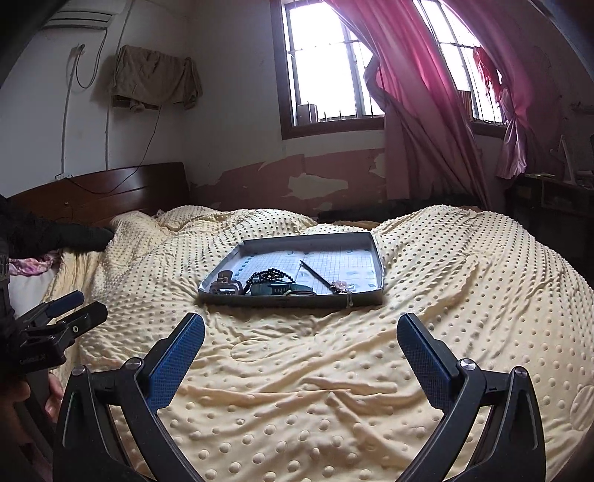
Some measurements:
Report the depth value at the dark wooden headboard at column 111, row 189.
[A] 137 inches
[B] 40 inches
[C] 74 inches
[D] 21 inches
Answer:
[B]
From the viewpoint of this shot, is pixel column 270, row 395 under 6 inches away?
[A] No
[B] Yes
Answer:
[A]
How much farther into the scene does the black stick at column 315, row 274 lie than the grey tray at column 289, row 300?
[A] 7 inches
[B] 11 inches
[C] 4 inches
Answer:
[C]
I'd like the distance from the camera to pixel column 198, row 82.
[A] 77 inches
[B] 53 inches
Answer:
[B]
Give me the depth of pixel column 236, row 185.
[A] 130 inches
[B] 61 inches
[C] 584 inches
[D] 276 inches
Answer:
[B]
Which sits in front relative to the camera, pixel column 435, row 285 or pixel column 296, row 79?
[A] pixel column 296, row 79
[B] pixel column 435, row 285
Answer:
[B]
what depth is pixel column 244, row 407 at
[A] 7 inches
[B] 29 inches
[C] 14 inches
[D] 58 inches
Answer:
[A]
